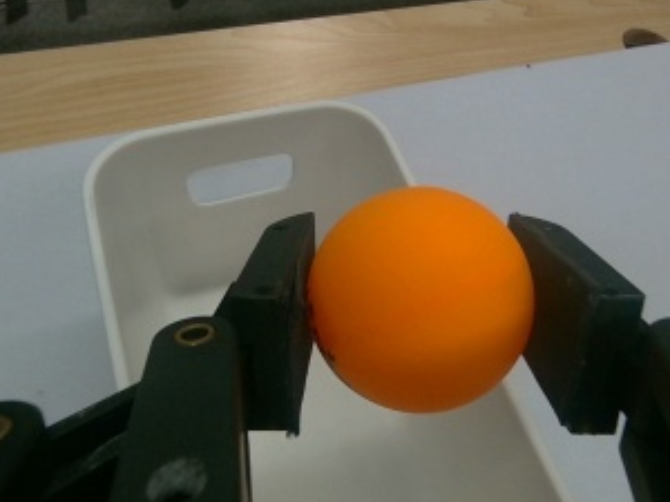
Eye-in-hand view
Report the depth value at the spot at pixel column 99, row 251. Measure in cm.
Roughly 13.5cm.

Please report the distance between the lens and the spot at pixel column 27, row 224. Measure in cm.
Roughly 24.6cm.

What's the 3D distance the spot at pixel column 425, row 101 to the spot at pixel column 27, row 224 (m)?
Roughly 0.238m.

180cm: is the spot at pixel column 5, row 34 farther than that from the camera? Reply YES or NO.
NO.

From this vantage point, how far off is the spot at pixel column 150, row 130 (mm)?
Roughly 158mm.

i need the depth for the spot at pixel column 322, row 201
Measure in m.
Roughly 0.212m.

